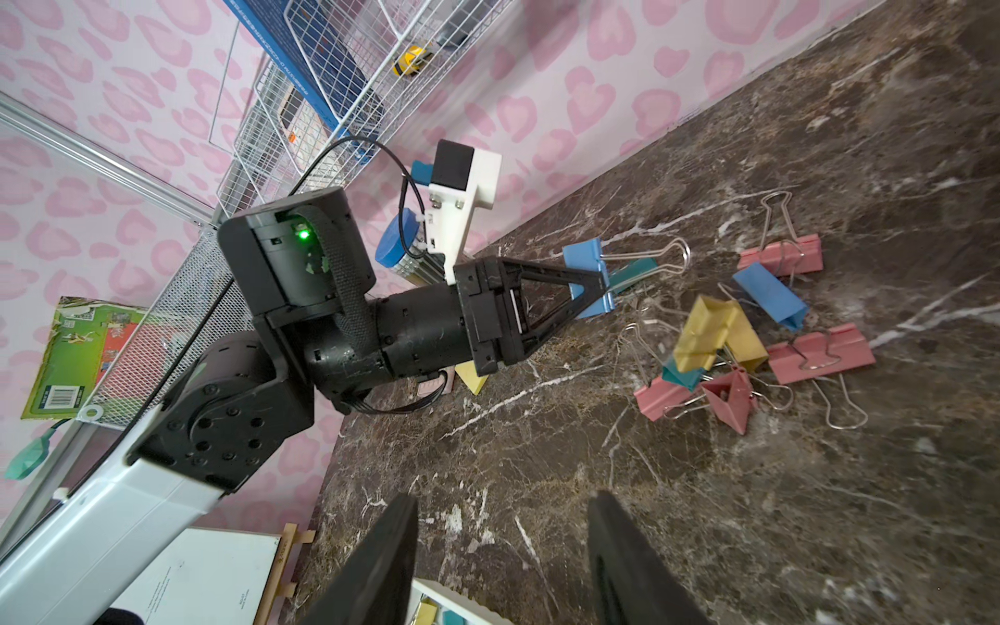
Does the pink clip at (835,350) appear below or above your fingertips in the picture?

above

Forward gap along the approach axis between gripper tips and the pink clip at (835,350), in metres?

about 0.132 metres

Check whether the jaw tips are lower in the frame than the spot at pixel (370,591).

no

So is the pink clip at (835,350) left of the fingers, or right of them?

right

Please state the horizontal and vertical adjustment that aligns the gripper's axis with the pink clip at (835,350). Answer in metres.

right 0.218 metres / down 0.033 metres

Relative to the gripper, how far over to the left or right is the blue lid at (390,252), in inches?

left 4.6 inches

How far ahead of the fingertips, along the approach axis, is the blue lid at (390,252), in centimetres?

about 30.1 centimetres

